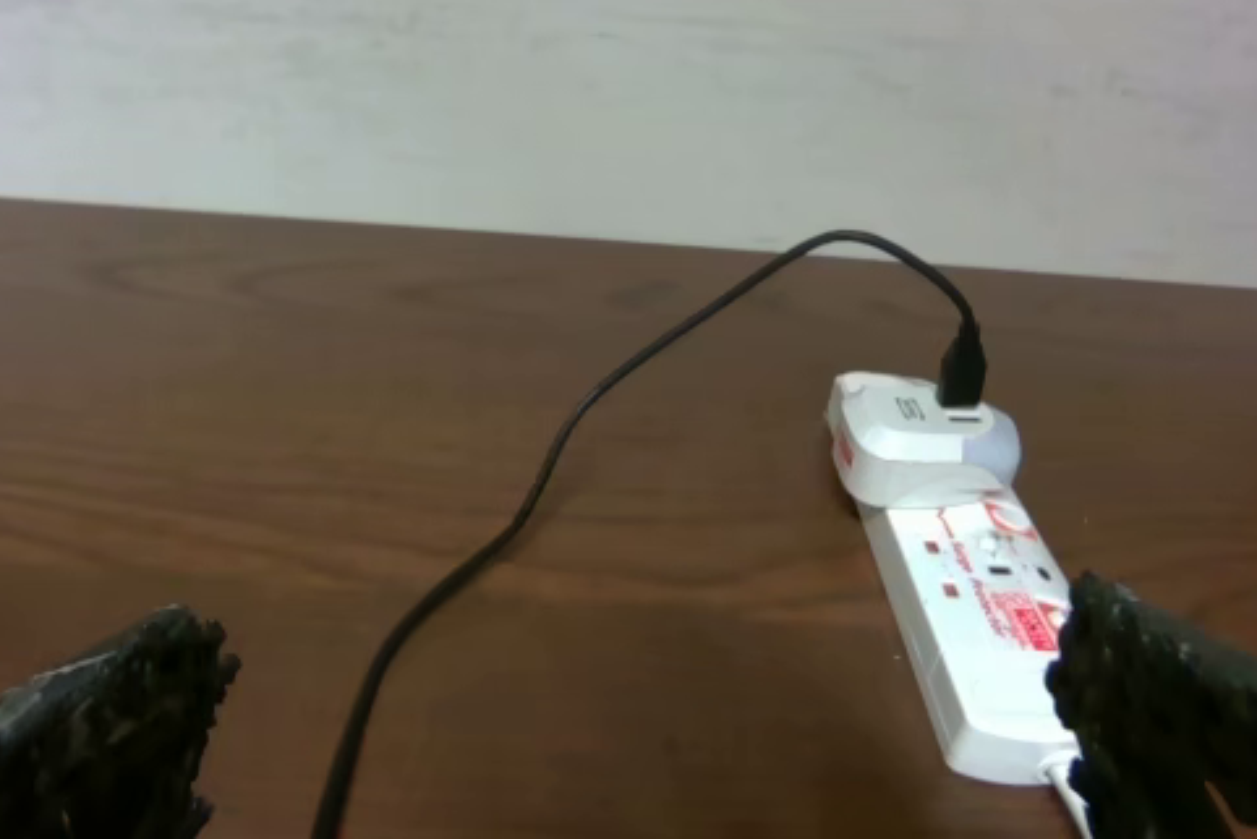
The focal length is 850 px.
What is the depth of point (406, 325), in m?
0.50
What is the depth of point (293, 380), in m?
0.44
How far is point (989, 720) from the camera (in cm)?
25.9
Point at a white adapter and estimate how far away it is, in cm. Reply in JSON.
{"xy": [923, 458], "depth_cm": 32.9}
